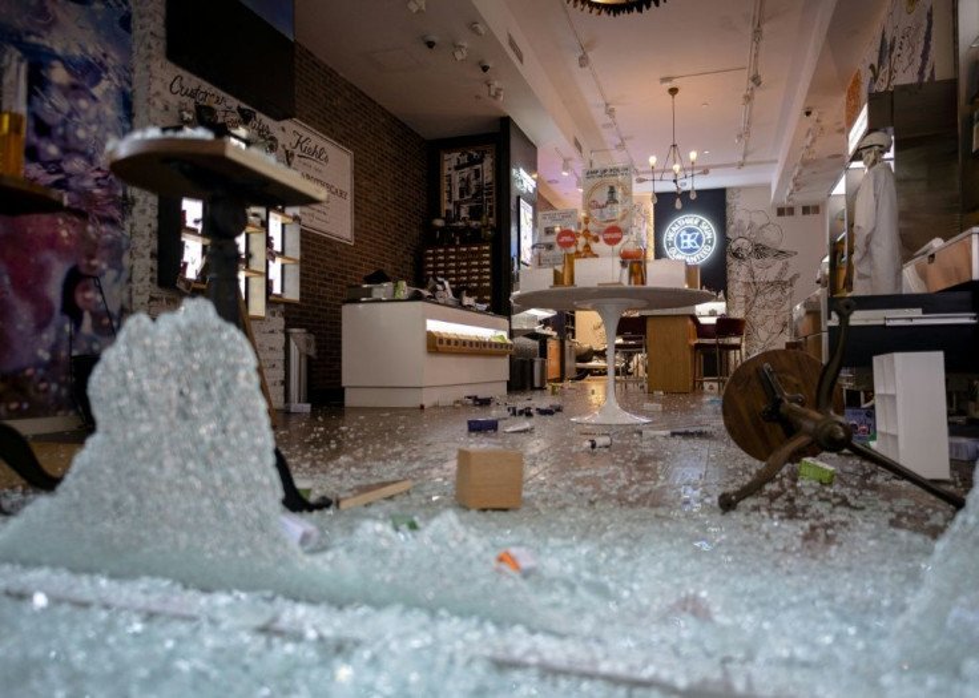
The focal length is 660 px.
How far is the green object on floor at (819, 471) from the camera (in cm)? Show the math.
Opposite edges: (798, 465), (836, 475)
True size ~ 11.8 cm
Apparent size = sqrt((836 - 798)**2 + (475 - 465)**2) = 39 px
Distance from the camera = focal length * true size / apparent size = 660 * 11.8 / 39 = 199.7 cm
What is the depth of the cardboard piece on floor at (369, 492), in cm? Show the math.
Opposite edges: (336, 504), (412, 481)
True size ~ 20.4 cm
Apparent size = sqrt((412 - 336)**2 + (504 - 481)**2) = 79 px
Distance from the camera = focal length * true size / apparent size = 660 * 20.4 / 79 = 170.4 cm
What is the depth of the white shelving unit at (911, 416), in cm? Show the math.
Opposite edges: (924, 351), (929, 479)
True size ~ 39.4 cm
Apparent size = sqrt((929 - 924)**2 + (479 - 351)**2) = 128 px
Distance from the camera = focal length * true size / apparent size = 660 * 39.4 / 128 = 203.2 cm
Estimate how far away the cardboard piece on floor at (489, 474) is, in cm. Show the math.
Opposite edges: (455, 478), (523, 478)
True size ~ 16.9 cm
Apparent size = 523 - 455 = 68 px
Distance from the camera = focal length * true size / apparent size = 660 * 16.9 / 68 = 164.0 cm
